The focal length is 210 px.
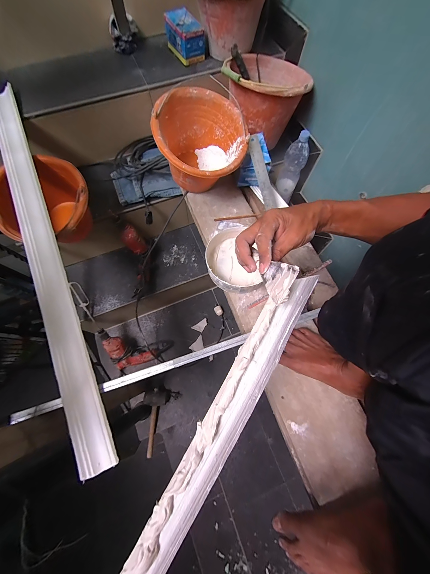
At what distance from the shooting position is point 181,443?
1248 mm

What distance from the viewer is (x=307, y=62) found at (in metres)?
0.79

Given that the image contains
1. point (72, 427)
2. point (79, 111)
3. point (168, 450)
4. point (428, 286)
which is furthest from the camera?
point (168, 450)

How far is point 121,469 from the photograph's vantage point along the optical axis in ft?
5.08

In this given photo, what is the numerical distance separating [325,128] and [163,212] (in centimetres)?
65.6

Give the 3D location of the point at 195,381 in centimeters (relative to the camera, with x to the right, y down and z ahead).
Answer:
(-11.0, 52.5, 117.5)

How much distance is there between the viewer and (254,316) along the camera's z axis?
0.57 meters

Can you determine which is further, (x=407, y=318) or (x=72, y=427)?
(x=72, y=427)

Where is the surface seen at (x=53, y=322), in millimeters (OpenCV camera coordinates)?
(-363, 79, 479)

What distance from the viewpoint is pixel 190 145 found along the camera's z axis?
2.340 ft

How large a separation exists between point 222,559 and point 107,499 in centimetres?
82.0

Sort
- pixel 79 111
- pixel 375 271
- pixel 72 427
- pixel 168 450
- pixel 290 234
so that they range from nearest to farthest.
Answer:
pixel 375 271
pixel 290 234
pixel 72 427
pixel 79 111
pixel 168 450

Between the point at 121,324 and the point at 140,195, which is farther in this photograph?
the point at 121,324

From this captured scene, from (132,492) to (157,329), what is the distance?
1.43 m

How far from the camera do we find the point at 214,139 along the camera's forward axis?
68.2cm

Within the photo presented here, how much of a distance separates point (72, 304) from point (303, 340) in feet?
1.83

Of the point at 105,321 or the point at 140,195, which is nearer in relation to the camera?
the point at 140,195

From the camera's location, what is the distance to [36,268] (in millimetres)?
503

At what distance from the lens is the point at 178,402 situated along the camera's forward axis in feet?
3.71

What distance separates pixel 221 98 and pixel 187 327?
0.87m

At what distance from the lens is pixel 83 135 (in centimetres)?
76.0

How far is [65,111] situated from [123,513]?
7.530 ft

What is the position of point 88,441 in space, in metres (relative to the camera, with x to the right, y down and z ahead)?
(-0.261, 0.317, 0.436)
